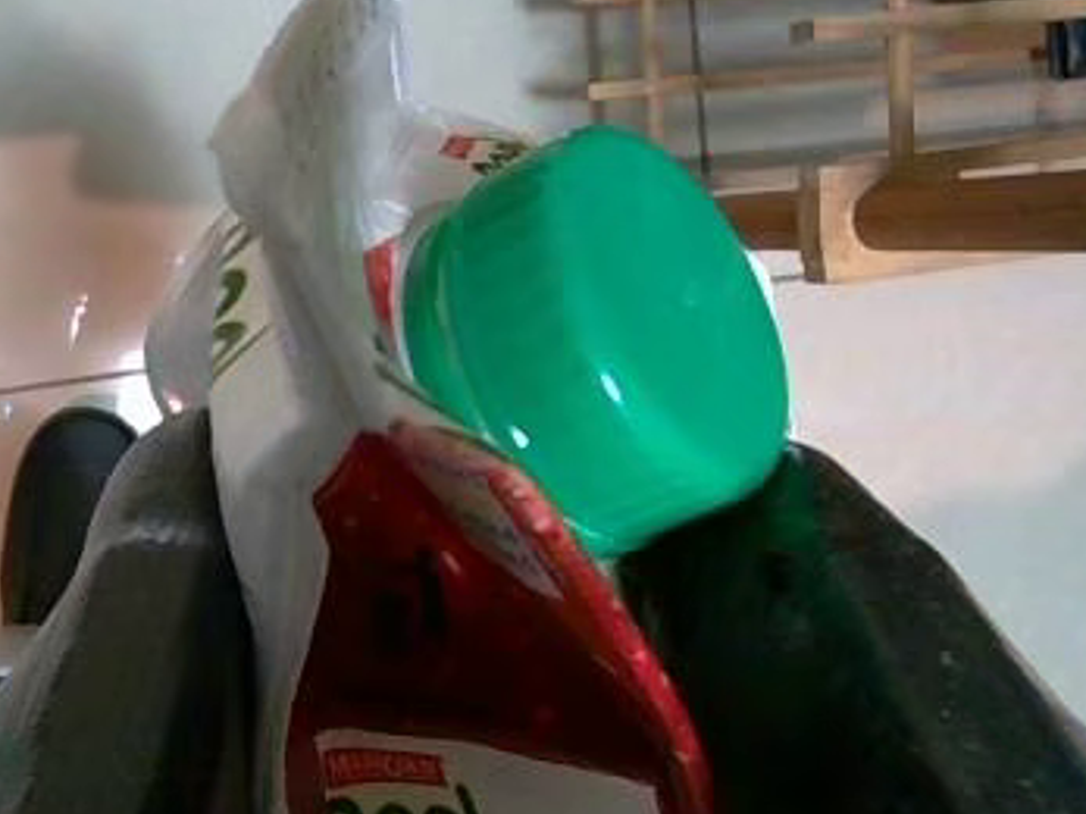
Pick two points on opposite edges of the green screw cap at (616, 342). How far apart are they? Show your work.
Physical span ≈ 2.4 cm
Endpoints: (468, 194), (758, 484)
Span in pixels = √((758 - 468)² + (484 - 194)²) = 410 px
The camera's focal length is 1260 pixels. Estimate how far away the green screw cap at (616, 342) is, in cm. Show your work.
Distance = focal length · physical span / span in pixels = 1260 · 2.4 / 410 = 7.4 cm
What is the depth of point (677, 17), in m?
0.649
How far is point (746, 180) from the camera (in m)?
0.663
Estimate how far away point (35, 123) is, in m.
0.614
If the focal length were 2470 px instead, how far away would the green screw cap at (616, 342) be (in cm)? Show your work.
Distance = focal length · physical span / span in pixels = 2470 · 2.4 / 410 = 14.5 cm
